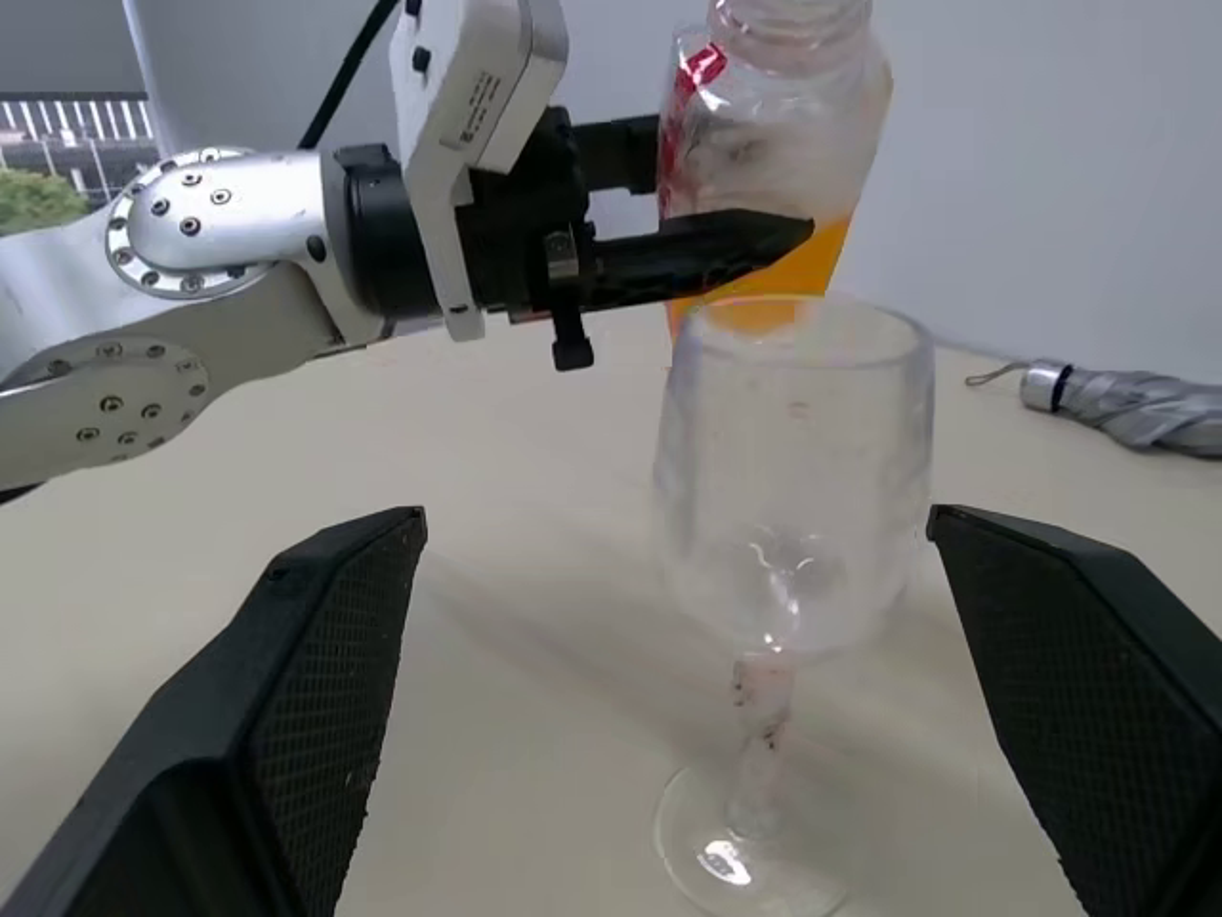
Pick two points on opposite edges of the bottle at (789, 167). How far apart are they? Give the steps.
Real size ≈ 5.9 cm
Endpoints: (659, 167), (869, 167)
Apparent size = 869 − 659 = 210 px
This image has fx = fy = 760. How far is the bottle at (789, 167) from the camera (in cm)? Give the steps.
Distance from the camera = focal length × real size / apparent size = 760 × 5.9 / 210 = 21.4 cm
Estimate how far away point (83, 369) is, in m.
0.20
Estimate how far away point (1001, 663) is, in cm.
8.7
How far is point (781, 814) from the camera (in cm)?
25.3
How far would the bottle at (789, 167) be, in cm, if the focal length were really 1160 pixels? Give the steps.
Distance from the camera = focal length × real size / apparent size = 1160 × 5.9 / 210 = 32.6 cm
